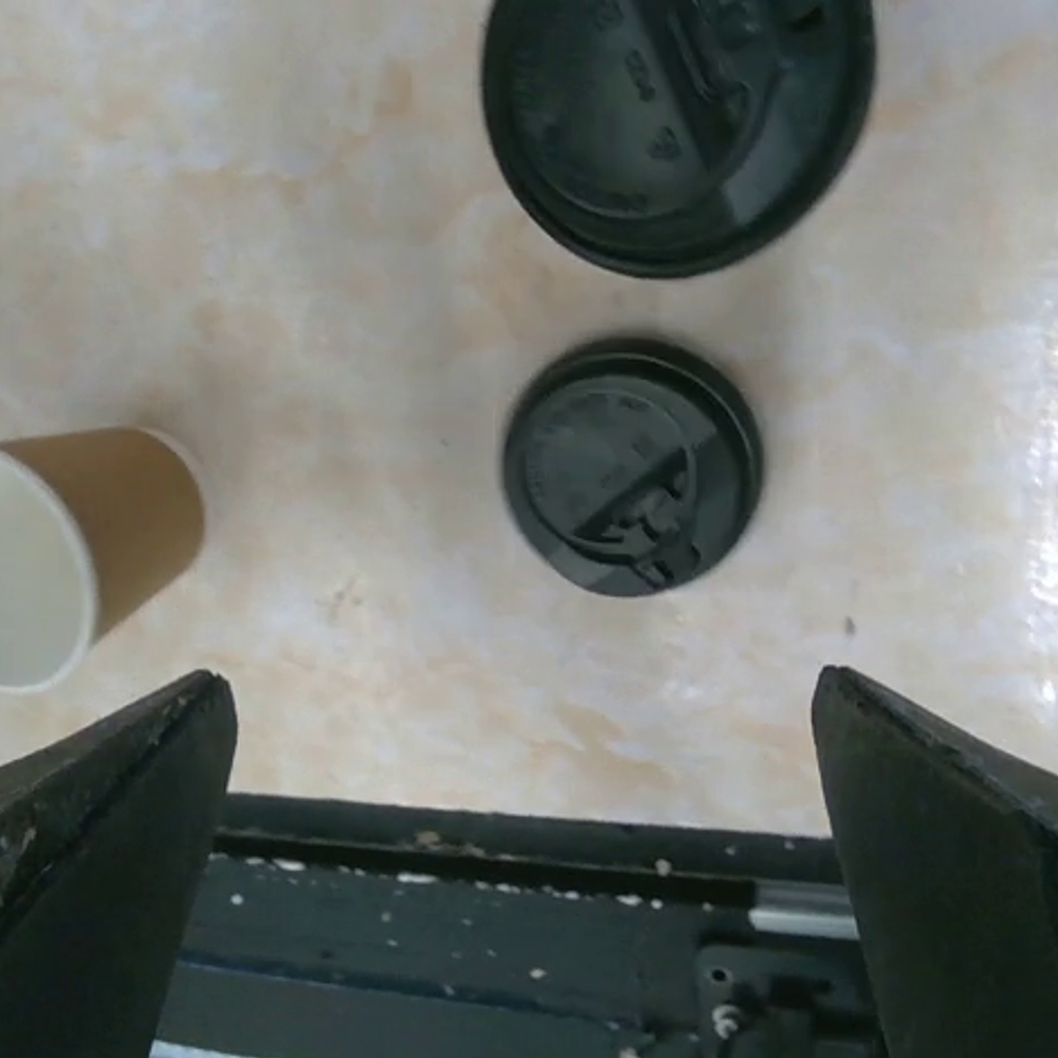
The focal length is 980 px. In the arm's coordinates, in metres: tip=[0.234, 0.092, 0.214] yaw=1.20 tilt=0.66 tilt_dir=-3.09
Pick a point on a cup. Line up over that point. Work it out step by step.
Cup: at (37, 525)
Spot straight below the gripper: (701, 469)
Error right in the picture ≈ -0.199 m
Error up in the picture ≈ -0.018 m
Picture right, in the arm's axes = (cos(yaw), sin(yaw)) = (cos(1.20), sin(1.20)) = (0.362, 0.932)
Picture up, in the arm's axes = (-sin(yaw), cos(yaw)) = (-0.932, 0.362)
Move = error right × picture right + error up × picture up = -0.199 × (0.362, 0.932) + (-0.018) × (-0.932, 0.362) = (-0.055, -0.192) m
Target = tip + move = (0.234, 0.092) + (-0.055, -0.192) = (0.179, -0.100) m
Distance to move = √((-0.055)² + (-0.192)²) = 0.200 m
Lined up to begin with (within 0.02 m)? 0.200 ≥ 0.02, so no
